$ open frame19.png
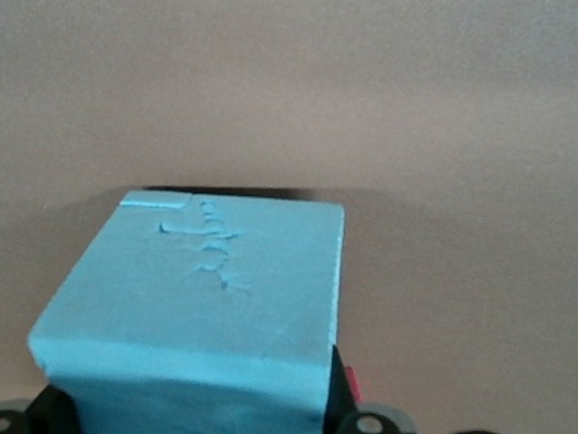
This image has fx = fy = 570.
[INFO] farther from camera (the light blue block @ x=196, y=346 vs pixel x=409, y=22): pixel x=409, y=22
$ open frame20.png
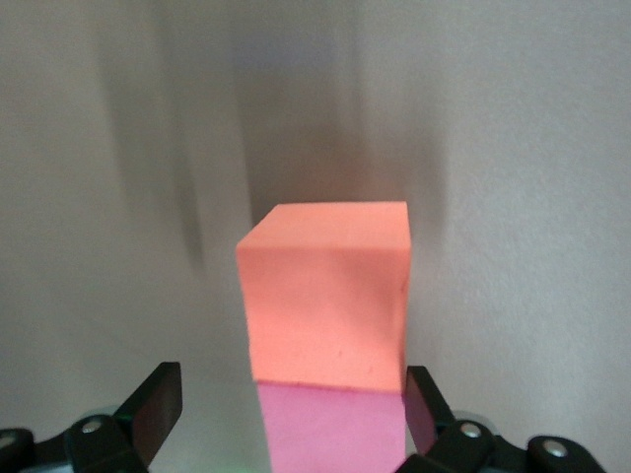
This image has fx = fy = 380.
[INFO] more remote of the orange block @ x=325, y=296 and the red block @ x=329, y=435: the red block
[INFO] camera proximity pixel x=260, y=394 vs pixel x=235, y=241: pixel x=260, y=394
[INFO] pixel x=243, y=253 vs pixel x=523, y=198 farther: pixel x=523, y=198
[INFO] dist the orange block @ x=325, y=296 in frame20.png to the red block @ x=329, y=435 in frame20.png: 63 millimetres
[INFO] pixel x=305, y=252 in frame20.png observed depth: 126 millimetres
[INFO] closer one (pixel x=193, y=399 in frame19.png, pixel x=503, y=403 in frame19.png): pixel x=193, y=399 in frame19.png
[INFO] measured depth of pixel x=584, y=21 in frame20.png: 137 millimetres
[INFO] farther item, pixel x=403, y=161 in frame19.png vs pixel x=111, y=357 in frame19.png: pixel x=403, y=161 in frame19.png
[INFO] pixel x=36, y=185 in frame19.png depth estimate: 163 millimetres
